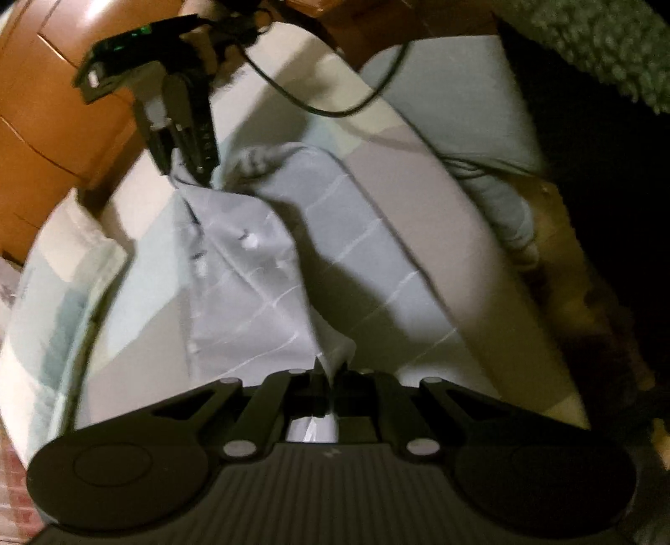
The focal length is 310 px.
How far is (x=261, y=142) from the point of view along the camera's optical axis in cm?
31.4

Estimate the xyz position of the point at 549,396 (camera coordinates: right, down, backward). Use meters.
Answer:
(0.118, 0.063, -0.129)

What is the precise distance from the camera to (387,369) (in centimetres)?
17.9

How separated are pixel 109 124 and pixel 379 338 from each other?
0.760m

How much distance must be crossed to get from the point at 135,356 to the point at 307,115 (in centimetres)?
36.8

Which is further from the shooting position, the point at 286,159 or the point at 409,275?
the point at 286,159

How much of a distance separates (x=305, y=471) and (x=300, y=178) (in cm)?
24.3

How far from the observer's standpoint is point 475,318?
6.36 inches

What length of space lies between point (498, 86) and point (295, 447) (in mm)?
288

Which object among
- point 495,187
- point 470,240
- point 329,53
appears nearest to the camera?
point 470,240

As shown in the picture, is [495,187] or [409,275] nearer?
[409,275]

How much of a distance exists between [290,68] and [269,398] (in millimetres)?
417

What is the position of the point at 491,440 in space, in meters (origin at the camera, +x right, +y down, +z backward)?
(0.037, 0.037, -0.058)

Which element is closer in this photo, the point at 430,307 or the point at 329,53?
the point at 430,307

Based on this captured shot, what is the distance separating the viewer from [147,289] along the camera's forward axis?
372 mm

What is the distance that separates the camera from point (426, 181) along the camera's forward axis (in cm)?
20.1

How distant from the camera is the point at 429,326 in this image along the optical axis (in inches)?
6.83

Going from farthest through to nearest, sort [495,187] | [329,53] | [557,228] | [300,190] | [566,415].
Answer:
[557,228], [495,187], [329,53], [300,190], [566,415]

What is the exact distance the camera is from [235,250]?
233mm

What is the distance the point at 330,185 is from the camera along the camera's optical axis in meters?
0.243

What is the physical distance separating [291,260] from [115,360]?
0.381 m

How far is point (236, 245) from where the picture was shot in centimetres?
23.3

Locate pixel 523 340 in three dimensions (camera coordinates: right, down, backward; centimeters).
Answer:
(10.5, 3.2, -14.5)
